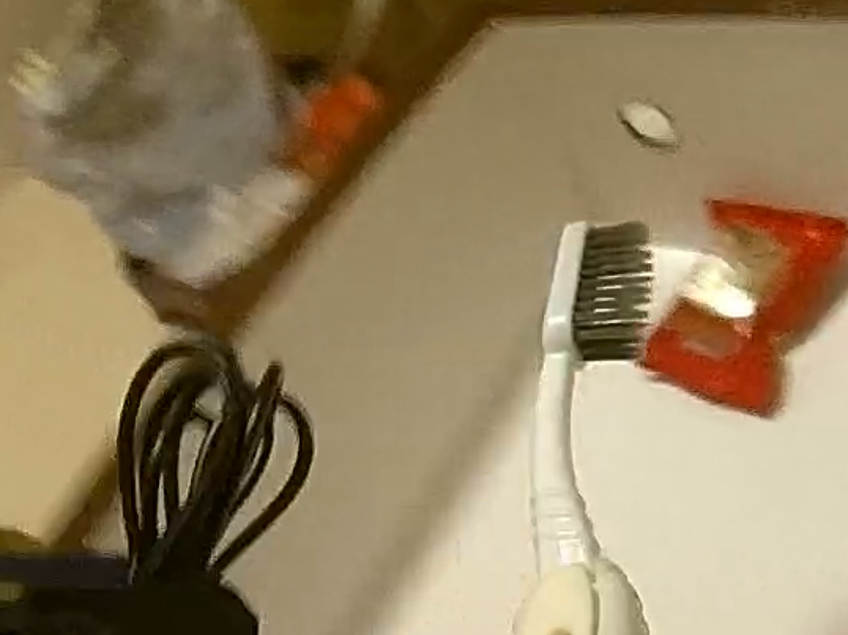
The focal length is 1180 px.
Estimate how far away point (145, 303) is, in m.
1.191
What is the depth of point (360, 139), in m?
0.348
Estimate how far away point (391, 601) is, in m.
0.374
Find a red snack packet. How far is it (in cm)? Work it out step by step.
Position in the image: (768, 281)
Edges: (694, 274), (808, 324)
Apparent span = √((808 - 694)² + (324 - 274)²) = 124 px
Physical span ≈ 4.2 cm
Depth = focal length · physical span / apparent span = 1180 · 4.2 / 124 = 40.0 cm
